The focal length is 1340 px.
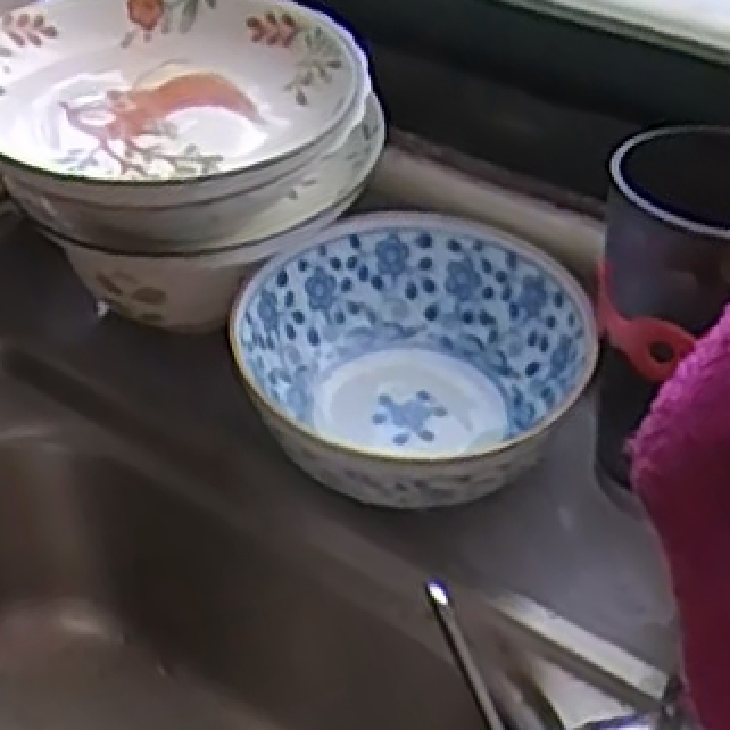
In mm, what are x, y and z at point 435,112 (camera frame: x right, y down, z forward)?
(34, -124, 661)

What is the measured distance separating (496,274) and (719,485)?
0.365 metres

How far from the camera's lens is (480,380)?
629mm

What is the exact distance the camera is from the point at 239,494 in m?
0.619

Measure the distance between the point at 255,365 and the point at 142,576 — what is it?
15.9 cm

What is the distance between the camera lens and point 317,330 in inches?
25.21

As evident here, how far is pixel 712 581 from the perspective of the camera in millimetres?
273

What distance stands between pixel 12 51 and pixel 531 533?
338 millimetres

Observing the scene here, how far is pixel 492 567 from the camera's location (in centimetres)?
66.1

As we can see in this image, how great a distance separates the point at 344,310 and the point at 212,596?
0.170 meters

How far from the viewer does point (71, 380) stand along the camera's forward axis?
2.187ft

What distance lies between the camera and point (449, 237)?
630 millimetres

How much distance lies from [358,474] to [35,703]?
0.266 meters

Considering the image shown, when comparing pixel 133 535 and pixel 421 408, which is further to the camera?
pixel 133 535

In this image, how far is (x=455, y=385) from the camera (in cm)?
62.7

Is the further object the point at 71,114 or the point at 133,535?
the point at 133,535

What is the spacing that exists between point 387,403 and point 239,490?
78 millimetres

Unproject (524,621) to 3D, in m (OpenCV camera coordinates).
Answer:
(0.060, 0.100, 0.553)

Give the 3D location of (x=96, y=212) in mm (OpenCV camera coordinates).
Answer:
(-111, -63, 544)

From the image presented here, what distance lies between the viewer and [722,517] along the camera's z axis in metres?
0.268
